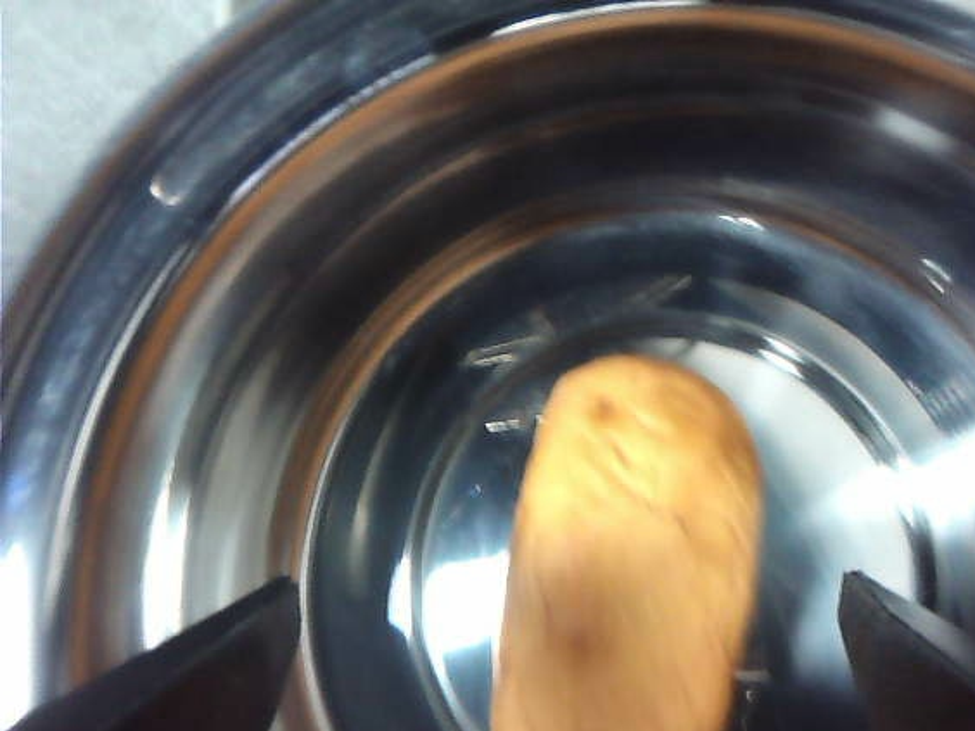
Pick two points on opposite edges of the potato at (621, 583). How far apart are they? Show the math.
Physical span ≈ 4.8 cm
Edges: (509, 567), (754, 604)
Span in pixels = √((754 − 509)² + (604 − 567)²) = 248 px
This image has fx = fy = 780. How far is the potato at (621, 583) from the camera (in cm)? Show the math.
Depth = focal length × physical span ÷ span in pixels = 780 × 4.8 ÷ 248 = 15.1 cm
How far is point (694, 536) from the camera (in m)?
0.146
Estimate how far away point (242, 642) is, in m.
0.094
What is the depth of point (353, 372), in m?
0.189
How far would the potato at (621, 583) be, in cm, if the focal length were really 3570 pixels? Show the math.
Depth = focal length × physical span ÷ span in pixels = 3570 × 4.8 ÷ 248 = 69.1 cm
